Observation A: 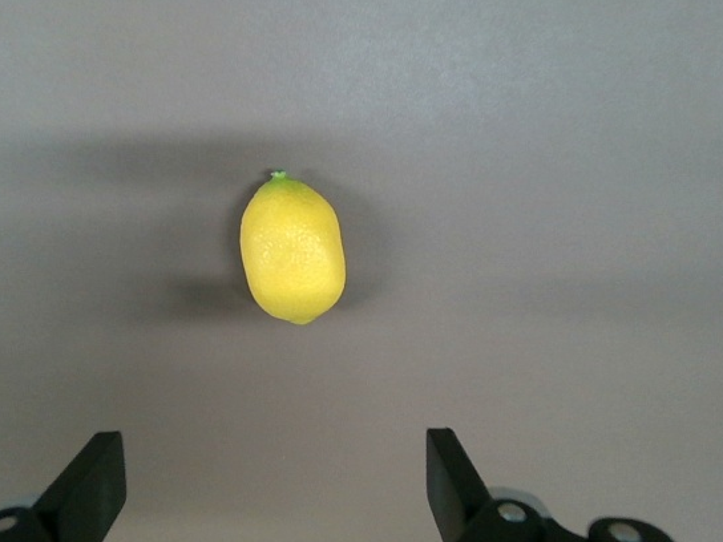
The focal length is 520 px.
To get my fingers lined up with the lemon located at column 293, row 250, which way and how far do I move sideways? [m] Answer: Right by 0.003 meters.
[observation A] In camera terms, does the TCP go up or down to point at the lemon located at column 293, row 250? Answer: Up.
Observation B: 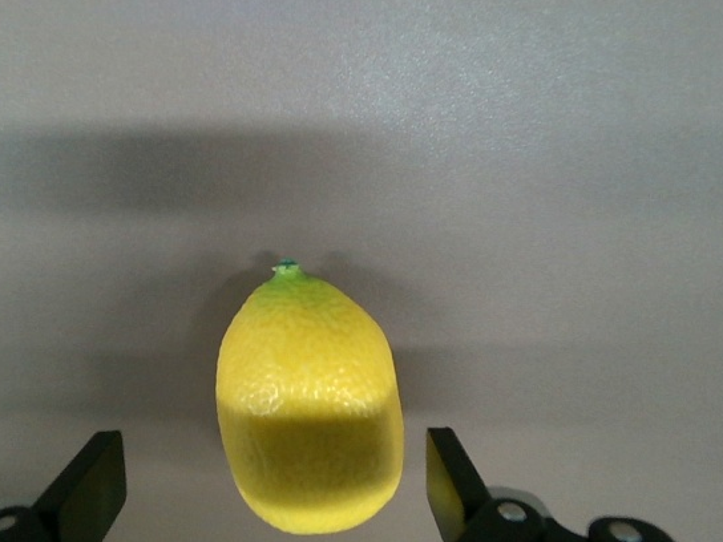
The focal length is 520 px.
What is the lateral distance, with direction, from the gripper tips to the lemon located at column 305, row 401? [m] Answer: Right by 0.009 meters.
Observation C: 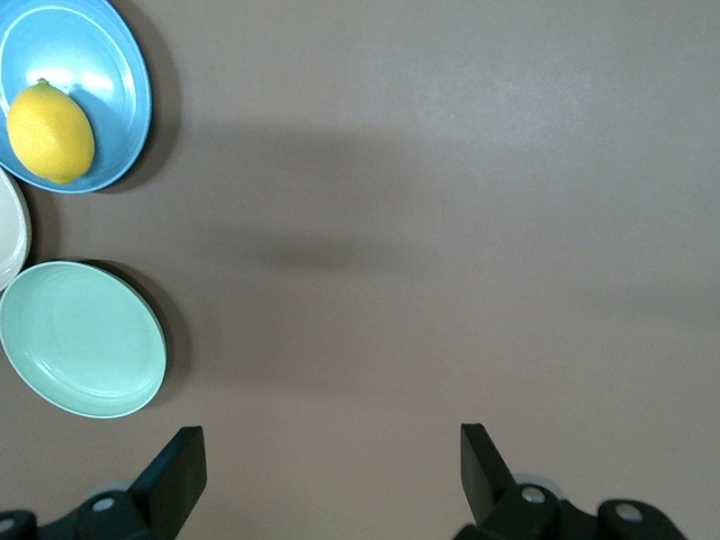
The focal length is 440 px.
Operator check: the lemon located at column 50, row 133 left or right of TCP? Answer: Left.
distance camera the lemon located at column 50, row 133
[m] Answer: Approximately 0.381 meters.
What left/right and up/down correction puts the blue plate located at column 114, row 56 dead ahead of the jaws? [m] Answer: Left by 0.221 meters / up by 0.233 meters.
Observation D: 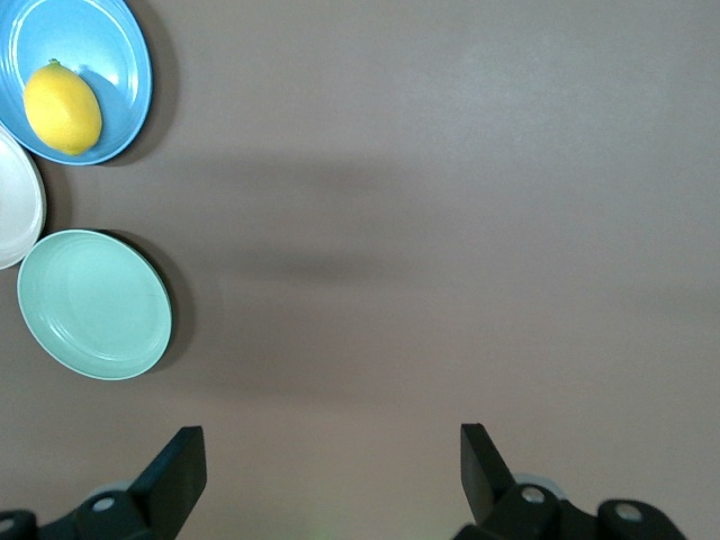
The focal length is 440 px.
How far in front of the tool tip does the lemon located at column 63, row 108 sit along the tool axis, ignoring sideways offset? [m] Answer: Approximately 0.288 meters.
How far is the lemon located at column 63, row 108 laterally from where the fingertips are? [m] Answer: Left by 0.281 meters.
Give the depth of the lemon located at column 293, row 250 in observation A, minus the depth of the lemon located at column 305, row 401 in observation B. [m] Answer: 0.137 meters.
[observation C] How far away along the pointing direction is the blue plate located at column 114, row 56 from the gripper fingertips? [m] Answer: Approximately 0.274 meters.
